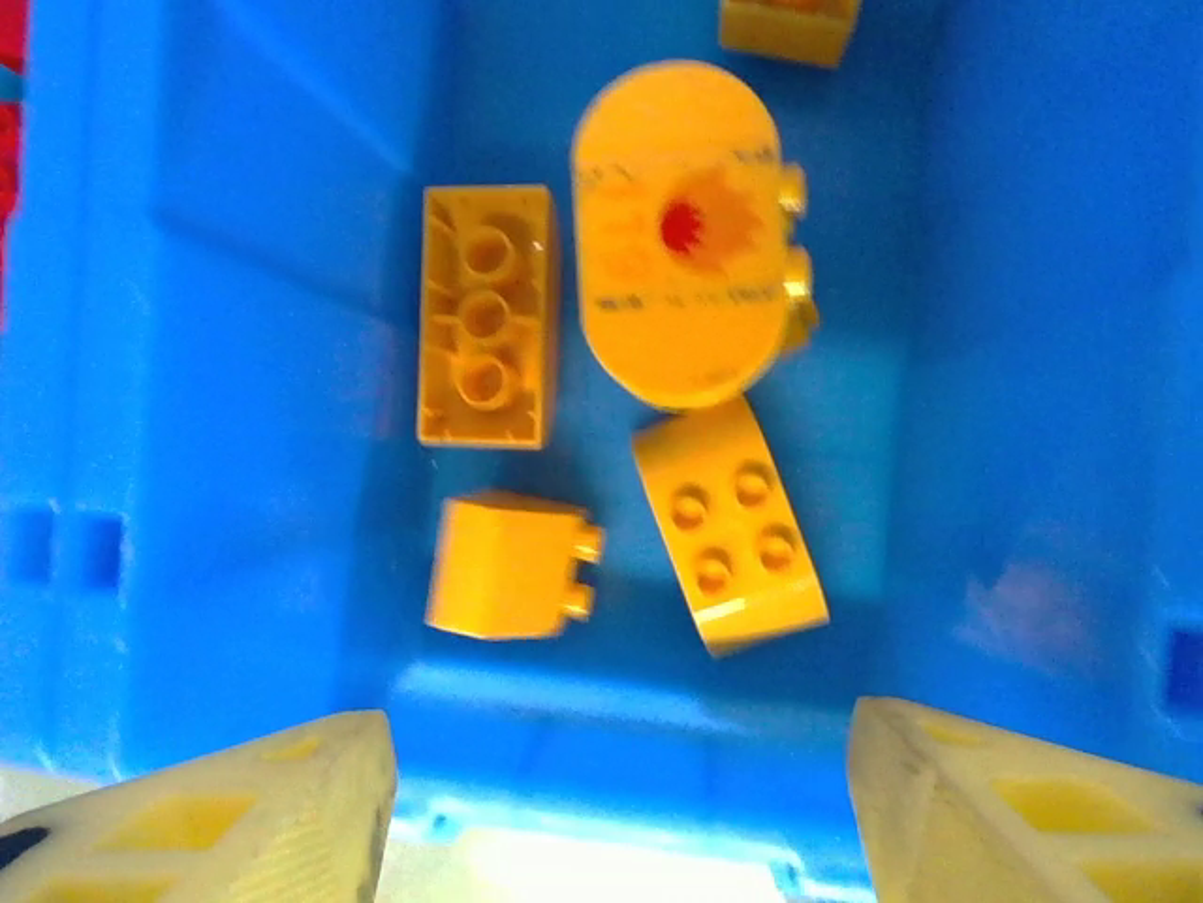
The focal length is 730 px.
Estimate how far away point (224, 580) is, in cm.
12.2
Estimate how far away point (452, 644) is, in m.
0.207
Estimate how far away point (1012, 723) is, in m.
0.119
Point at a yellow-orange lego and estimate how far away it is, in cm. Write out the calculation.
Location: (491, 245)
Endpoints: (486, 447), (493, 188)
Size in pixels = sqrt((493 - 486)^2 + (447 - 188)^2) = 259 px
Real size ≈ 6.4 cm
Distance = focal length * real size / size in pixels = 730 * 6.4 / 259 = 18.0 cm
